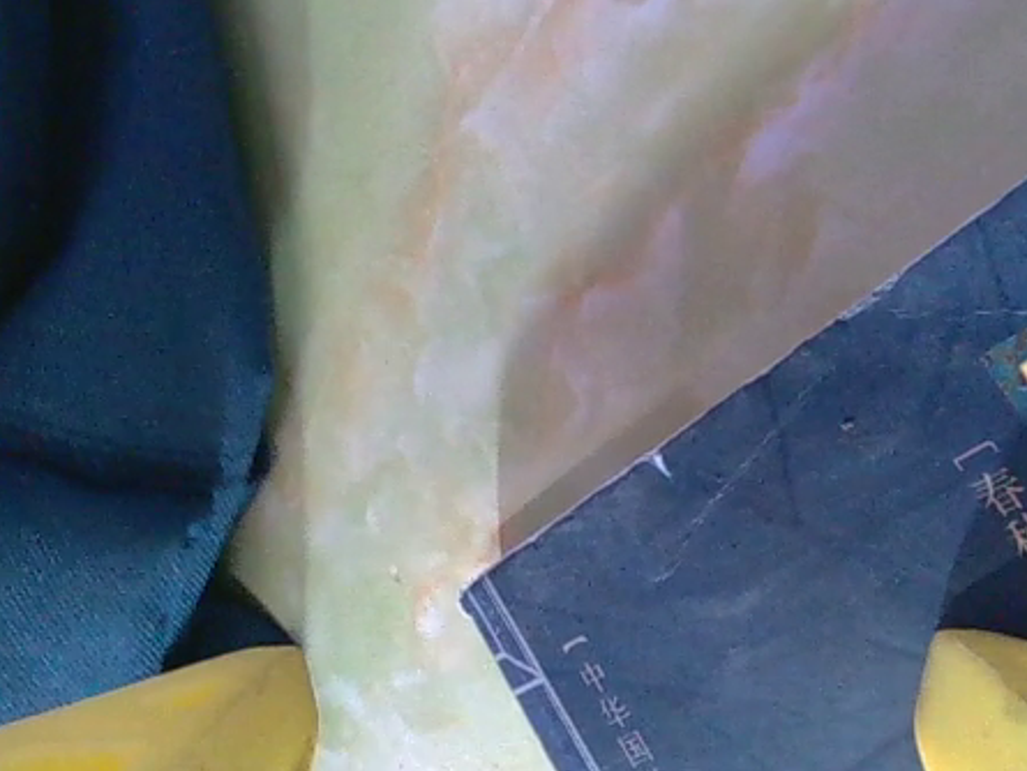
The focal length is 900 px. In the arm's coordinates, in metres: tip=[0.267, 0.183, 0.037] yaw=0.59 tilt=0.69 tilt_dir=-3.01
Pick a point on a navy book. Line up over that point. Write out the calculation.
Navy book: pixel (829, 562)
Going straight down, the gripper lands at: (717, 608)
Error right in the image ≈ 0.014 m
Error up in the image ≈ 0.009 m
Image right, in the arm's axes = (cos(yaw), sin(yaw)) = (cos(0.59), sin(0.59)) = (0.831, 0.556)
Image up, in the arm's axes = (-sin(yaw), cos(yaw)) = (-0.556, 0.831)
Move = error right × image right + error up × image up = 0.014 × (0.831, 0.556) + 0.009 × (-0.556, 0.831) = (0.007, 0.015) m
Target = tip + move = (0.267, 0.183) + (0.007, 0.015) = (0.274, 0.198) m
Length of the move = √(0.007² + 0.015²) = 0.017 m
Lined up before moving (within 0.02 m)? 0.017 < 0.02, so yes
